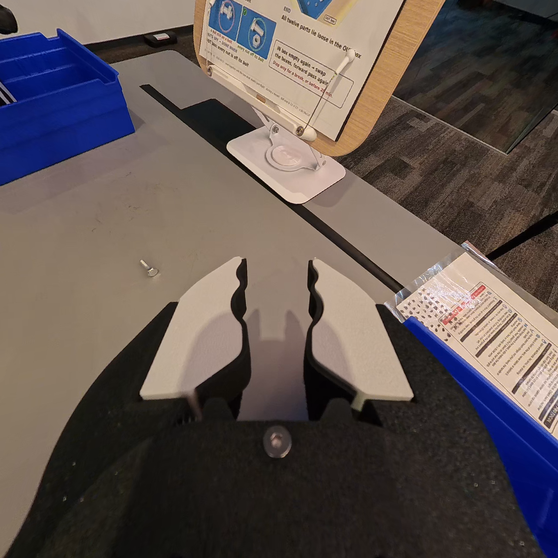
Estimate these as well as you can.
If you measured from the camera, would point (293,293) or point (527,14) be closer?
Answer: point (293,293)
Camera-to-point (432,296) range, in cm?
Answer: 37.6
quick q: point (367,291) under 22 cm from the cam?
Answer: No
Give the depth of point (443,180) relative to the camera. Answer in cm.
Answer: 168.9
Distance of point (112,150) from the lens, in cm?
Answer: 46.1
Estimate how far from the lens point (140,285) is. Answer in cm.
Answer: 33.8
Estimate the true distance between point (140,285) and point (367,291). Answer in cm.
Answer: 34.1
